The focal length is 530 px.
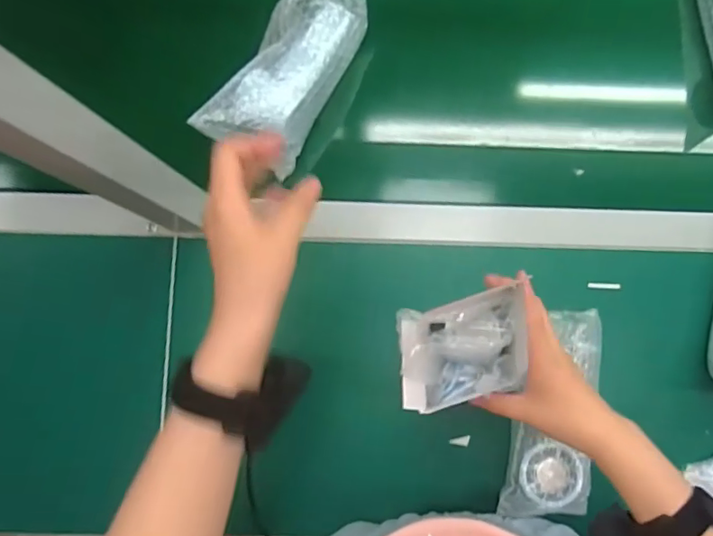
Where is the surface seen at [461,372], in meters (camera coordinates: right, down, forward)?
(0.081, 0.081, 0.395)

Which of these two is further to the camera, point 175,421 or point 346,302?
point 346,302

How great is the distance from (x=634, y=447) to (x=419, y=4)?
90.7cm

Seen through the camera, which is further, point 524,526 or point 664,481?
point 524,526

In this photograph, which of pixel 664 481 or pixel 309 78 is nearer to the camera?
pixel 664 481

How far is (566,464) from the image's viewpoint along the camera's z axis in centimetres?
44.1

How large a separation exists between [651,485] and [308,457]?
30.3 cm

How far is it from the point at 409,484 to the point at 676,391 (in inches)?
11.64

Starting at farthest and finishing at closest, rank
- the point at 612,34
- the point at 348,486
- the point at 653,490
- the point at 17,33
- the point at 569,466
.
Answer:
the point at 612,34, the point at 17,33, the point at 348,486, the point at 569,466, the point at 653,490

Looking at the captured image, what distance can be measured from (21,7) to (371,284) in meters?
0.557

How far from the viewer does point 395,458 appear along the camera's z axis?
518 millimetres

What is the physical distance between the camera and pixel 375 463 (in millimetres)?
516

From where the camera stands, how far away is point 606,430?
0.365 m

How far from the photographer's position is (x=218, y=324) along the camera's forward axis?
351 millimetres

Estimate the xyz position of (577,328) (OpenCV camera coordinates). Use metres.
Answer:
(0.201, 0.055, 0.451)

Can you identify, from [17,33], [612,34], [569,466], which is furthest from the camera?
[612,34]

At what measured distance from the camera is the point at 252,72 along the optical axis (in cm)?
54.0

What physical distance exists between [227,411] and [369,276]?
0.764 ft

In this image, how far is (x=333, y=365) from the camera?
0.529 meters

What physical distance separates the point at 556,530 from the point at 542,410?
0.529 ft

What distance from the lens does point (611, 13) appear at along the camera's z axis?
87.4 cm

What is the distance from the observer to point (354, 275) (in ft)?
1.774

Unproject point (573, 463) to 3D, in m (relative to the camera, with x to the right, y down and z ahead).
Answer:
(0.195, 0.176, 0.440)
